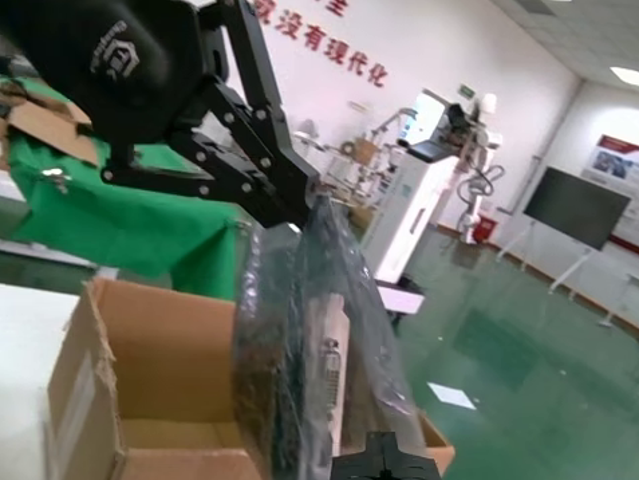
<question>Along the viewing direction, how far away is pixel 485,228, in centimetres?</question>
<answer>706.5 centimetres.</answer>
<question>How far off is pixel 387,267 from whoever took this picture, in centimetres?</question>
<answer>323.2 centimetres.</answer>
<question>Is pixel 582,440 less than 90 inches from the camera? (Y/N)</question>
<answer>N.</answer>
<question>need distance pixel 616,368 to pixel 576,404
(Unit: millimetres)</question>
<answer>1592 millimetres.</answer>
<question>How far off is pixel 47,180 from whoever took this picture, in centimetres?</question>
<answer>124.6 centimetres.</answer>
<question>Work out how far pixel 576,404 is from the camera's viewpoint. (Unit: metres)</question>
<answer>3.402 metres.</answer>
